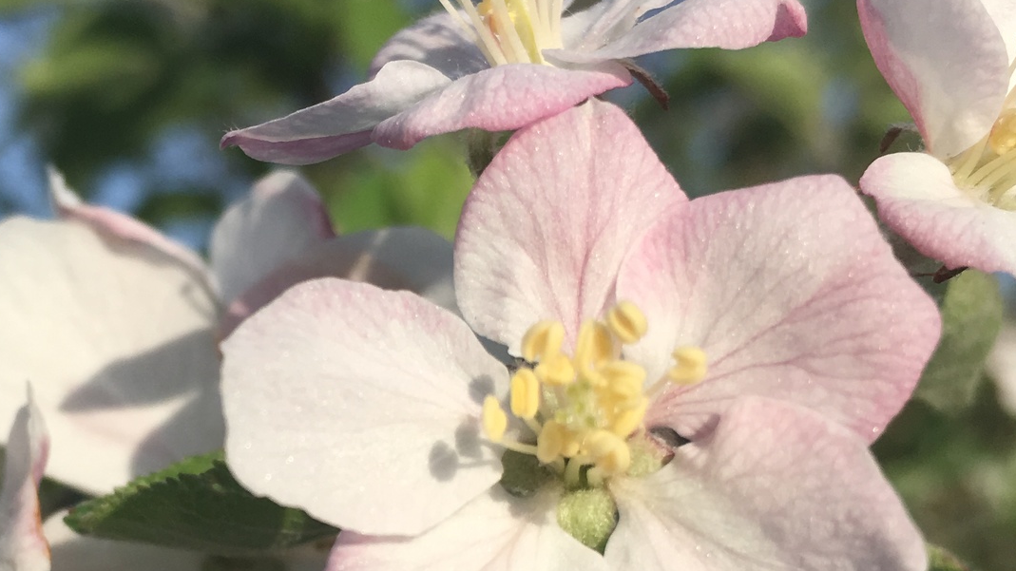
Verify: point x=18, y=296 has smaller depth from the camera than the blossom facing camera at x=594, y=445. no
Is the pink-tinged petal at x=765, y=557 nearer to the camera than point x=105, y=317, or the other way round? Weighing point x=105, y=317 against the pink-tinged petal at x=765, y=557 for camera distance, the nearer is the pink-tinged petal at x=765, y=557.
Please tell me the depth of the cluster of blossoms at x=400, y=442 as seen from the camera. From where the picture was taken, the cluster of blossoms at x=400, y=442 is about 114 mm away.
